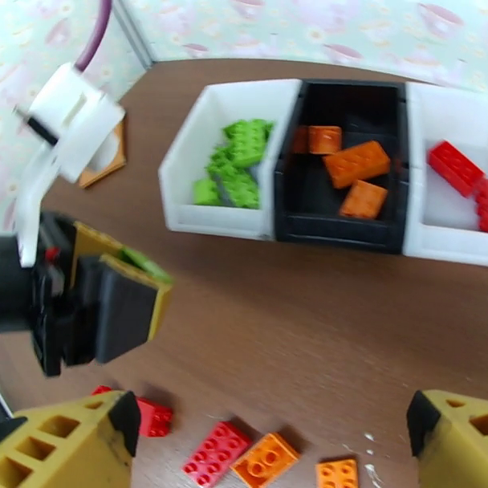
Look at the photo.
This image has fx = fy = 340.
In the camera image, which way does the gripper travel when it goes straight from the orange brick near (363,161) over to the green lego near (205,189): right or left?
left

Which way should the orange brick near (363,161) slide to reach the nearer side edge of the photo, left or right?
right

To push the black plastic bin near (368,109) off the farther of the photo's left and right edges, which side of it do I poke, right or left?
right

